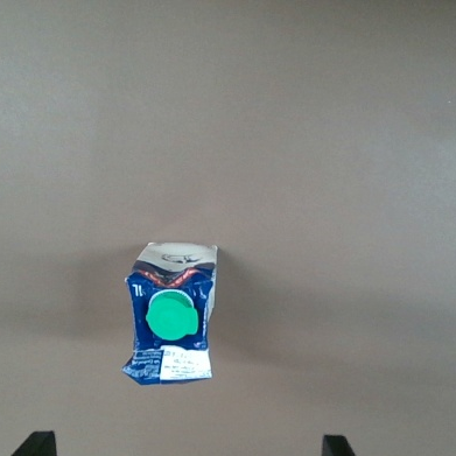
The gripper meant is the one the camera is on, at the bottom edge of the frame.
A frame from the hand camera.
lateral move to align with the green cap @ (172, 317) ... Left: 2.3 cm
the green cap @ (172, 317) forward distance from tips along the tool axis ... 15.4 cm
